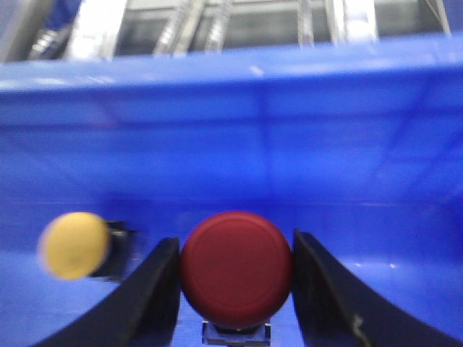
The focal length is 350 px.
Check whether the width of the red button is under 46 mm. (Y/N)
Y
